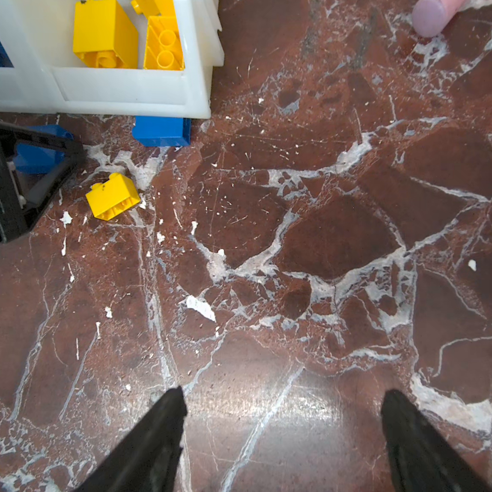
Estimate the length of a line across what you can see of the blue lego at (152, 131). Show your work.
Actual size ≈ 4.4 cm
Opposite edges: (132, 131), (190, 133)
Size in pixels = √((190 - 132)² + (133 - 131)²) = 58 px
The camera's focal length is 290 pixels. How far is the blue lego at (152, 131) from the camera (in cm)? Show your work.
Depth = focal length · actual size / size in pixels = 290 · 4.4 / 58 = 22.0 cm
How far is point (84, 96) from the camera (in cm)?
20.7
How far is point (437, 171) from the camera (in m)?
0.218
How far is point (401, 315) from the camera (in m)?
0.210
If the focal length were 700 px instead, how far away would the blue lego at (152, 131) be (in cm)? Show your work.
Depth = focal length · actual size / size in pixels = 700 · 4.4 / 58 = 53.1 cm
